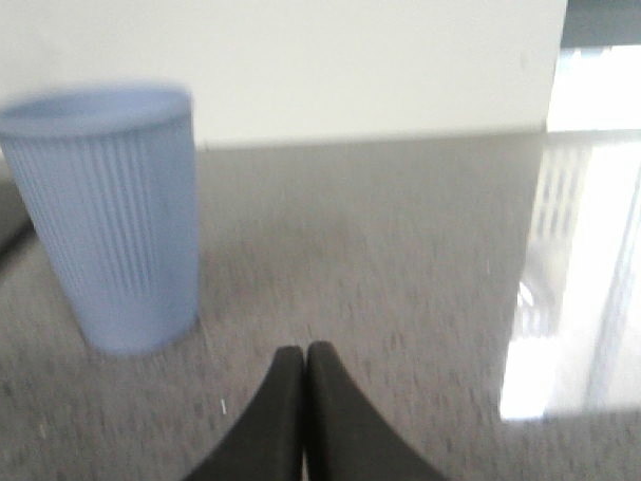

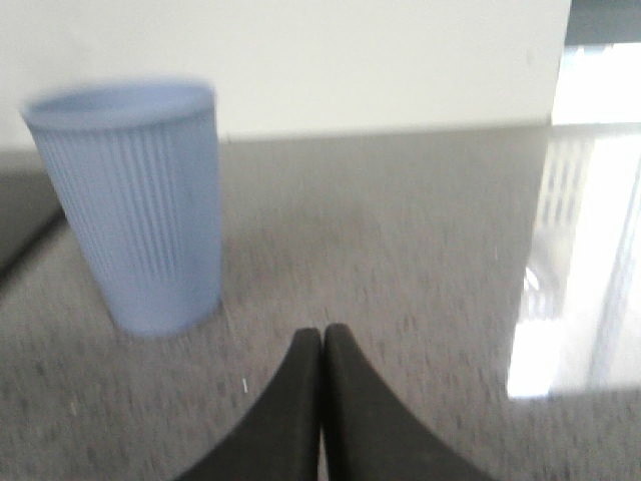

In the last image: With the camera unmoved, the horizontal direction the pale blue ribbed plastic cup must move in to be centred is right.
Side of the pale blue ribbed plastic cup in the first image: left.
